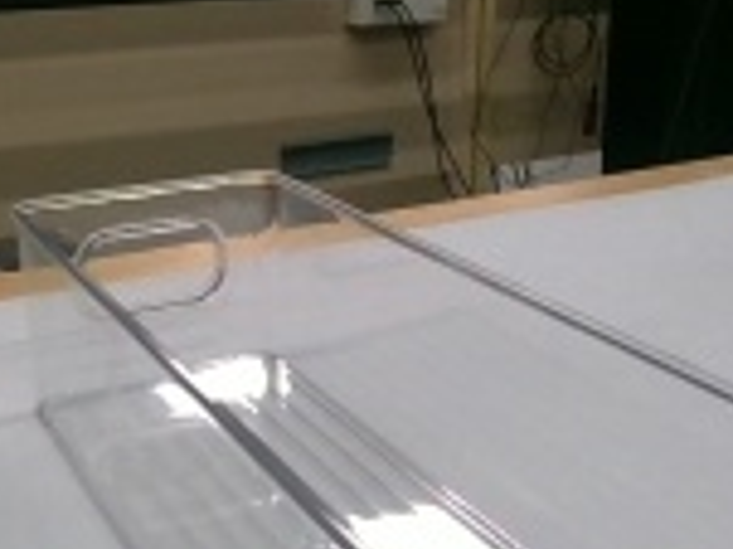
Which is nearer to us in this shot, point [385, 337] or point [7, 85]?
Answer:
Point [385, 337]
Give the depth of point [633, 12] relative to the camera.
Answer:
Approx. 1.67 meters
What distance separates point [716, 104] from the camera?
Answer:
Approx. 1.66 meters
Estimate the camera's range to point [356, 41].
Answer:
Approx. 1.71 meters
Point [633, 12] to point [385, 337], how far?
Answer:
Approx. 1.46 meters
What's the distance to point [667, 478] from the camera position?
Answer:
Approx. 0.24 meters
Camera distance of point [186, 89]?
Answer:
Approx. 1.59 meters
